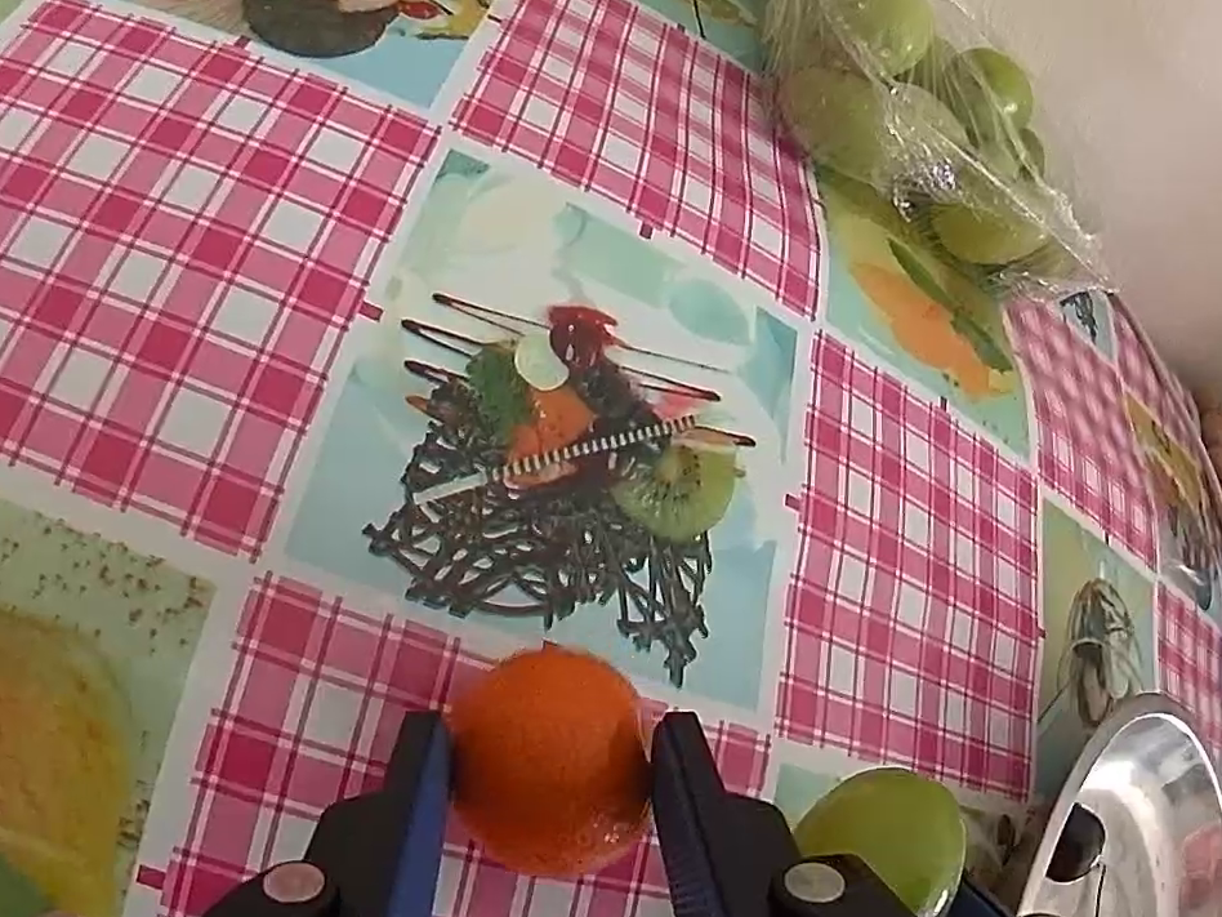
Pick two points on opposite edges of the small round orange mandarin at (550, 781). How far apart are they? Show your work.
Real size ≈ 3.9 cm
Edges: (539, 647), (558, 879)
Size in the image = sqrt((558 - 539)^2 + (879 - 647)^2) = 233 px
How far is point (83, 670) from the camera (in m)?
0.12
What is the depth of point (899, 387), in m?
0.24
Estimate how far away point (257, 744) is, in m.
0.13
